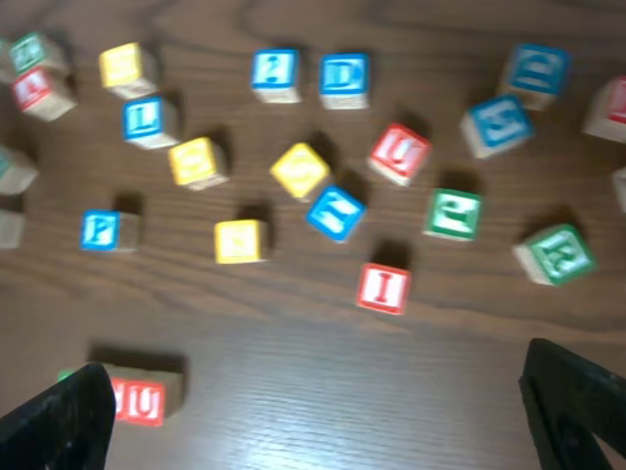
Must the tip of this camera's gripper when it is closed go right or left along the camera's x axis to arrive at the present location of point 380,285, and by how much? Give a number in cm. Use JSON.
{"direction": "right", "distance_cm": 4.7}

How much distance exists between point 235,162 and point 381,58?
0.461 ft

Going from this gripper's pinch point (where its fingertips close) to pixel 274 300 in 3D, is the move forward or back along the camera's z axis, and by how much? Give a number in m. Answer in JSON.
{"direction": "forward", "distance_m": 0.234}

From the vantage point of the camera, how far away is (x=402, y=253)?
31.5 cm

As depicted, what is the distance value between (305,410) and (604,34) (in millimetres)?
347

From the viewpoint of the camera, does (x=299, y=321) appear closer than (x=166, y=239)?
Yes

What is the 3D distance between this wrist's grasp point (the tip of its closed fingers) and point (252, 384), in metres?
0.251

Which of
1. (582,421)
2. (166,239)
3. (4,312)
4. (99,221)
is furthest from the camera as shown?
(4,312)

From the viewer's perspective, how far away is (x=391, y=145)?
11.47 inches

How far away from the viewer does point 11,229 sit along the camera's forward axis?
1.191 ft

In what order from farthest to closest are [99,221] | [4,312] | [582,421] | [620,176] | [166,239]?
[4,312] → [166,239] → [99,221] → [620,176] → [582,421]

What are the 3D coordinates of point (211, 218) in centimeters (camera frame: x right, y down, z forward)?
(-8.2, -1.3, 34.3)

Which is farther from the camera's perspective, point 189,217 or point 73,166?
point 73,166

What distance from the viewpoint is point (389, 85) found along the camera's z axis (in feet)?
1.065

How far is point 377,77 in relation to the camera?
1.071 ft

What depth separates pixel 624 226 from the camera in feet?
0.952

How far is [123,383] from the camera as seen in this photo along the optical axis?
31.5 cm

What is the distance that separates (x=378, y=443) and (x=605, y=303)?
18.5 centimetres

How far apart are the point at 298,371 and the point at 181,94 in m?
0.246

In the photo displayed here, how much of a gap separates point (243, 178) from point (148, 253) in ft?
0.337

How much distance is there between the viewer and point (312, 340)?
32.2cm

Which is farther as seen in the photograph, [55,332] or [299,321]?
[55,332]

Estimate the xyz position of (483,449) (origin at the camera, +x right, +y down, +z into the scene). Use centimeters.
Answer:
(11.9, 15.0, 29.7)

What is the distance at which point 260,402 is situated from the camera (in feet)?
1.070

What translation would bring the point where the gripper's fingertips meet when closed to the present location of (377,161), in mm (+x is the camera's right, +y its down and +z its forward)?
(47, -85, 198)

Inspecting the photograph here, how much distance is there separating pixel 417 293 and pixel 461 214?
67 mm

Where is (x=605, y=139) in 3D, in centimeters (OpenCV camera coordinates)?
(20.3, -6.7, 29.6)
